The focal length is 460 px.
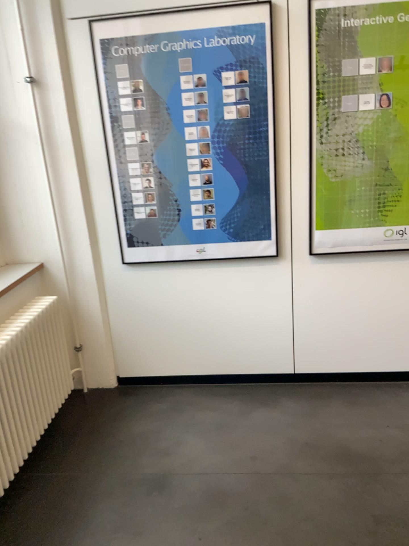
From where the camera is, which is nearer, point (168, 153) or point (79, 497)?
point (79, 497)

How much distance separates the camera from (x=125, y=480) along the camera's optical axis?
218cm

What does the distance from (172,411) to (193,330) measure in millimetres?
491

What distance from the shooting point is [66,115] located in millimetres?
2461

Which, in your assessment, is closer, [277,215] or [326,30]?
[326,30]

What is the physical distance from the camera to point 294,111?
237cm

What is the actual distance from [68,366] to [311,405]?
1448mm

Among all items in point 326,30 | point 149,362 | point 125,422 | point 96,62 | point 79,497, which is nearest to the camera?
point 79,497

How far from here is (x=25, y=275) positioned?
2525 millimetres

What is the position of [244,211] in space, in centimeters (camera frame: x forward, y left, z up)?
(255, -23, 31)

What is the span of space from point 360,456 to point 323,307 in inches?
32.8

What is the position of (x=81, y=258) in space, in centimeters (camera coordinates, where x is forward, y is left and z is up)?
(270, 73, 5)

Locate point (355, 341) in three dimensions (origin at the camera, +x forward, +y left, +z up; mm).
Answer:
(2746, -915, -446)

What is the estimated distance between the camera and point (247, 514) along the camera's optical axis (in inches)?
76.2

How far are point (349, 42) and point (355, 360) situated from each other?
1.77 metres

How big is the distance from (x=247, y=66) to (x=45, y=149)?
1175mm

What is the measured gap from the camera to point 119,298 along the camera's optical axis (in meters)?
2.80

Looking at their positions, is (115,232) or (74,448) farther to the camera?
(115,232)

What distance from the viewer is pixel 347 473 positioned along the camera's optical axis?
2115mm

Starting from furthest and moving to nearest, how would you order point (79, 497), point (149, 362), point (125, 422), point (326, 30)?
point (149, 362) > point (125, 422) > point (326, 30) > point (79, 497)

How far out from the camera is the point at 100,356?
290 cm

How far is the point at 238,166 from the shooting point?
247 centimetres

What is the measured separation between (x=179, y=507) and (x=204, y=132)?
1821mm
